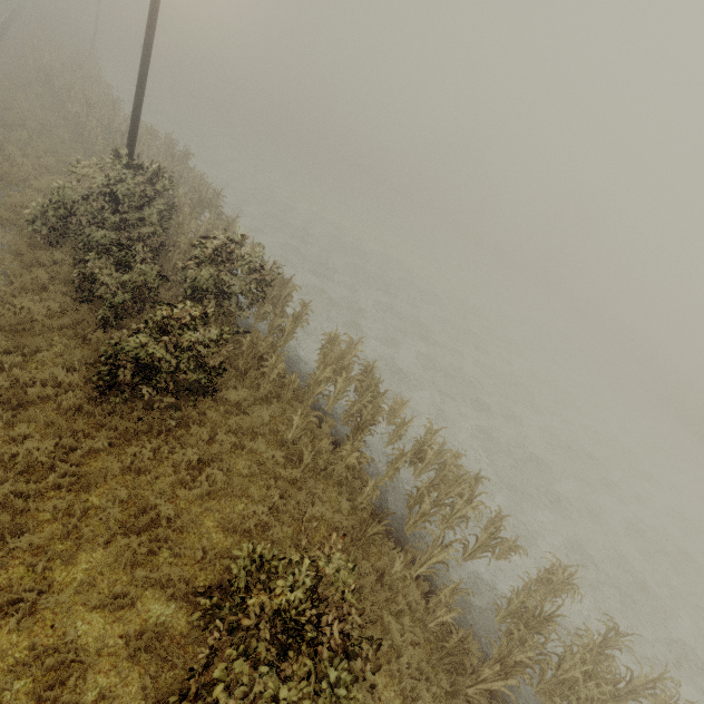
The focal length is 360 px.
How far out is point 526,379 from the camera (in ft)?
76.5

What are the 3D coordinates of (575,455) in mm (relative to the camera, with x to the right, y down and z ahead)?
(11308, 5197, 18045)

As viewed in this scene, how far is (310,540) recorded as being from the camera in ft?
27.0

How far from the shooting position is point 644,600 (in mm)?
11996

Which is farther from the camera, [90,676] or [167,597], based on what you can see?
[167,597]

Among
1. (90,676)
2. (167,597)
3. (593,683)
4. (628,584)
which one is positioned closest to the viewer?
(90,676)

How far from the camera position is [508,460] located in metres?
14.9

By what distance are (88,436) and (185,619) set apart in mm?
4355

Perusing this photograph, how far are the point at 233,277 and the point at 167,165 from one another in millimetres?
12384

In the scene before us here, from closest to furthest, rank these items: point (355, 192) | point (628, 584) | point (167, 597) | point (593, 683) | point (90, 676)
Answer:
point (90, 676) < point (167, 597) < point (593, 683) < point (628, 584) < point (355, 192)

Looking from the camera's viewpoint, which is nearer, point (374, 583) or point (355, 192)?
point (374, 583)

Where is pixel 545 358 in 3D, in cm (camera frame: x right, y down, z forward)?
(1582, 48, 2913)

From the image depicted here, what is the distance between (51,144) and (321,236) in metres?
16.0

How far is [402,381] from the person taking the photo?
1600cm

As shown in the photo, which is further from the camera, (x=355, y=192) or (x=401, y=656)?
(x=355, y=192)

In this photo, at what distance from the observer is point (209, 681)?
5.64 metres

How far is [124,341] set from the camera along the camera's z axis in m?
7.73

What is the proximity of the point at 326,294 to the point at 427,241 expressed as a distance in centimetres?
3375

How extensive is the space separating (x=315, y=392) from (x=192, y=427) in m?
3.88
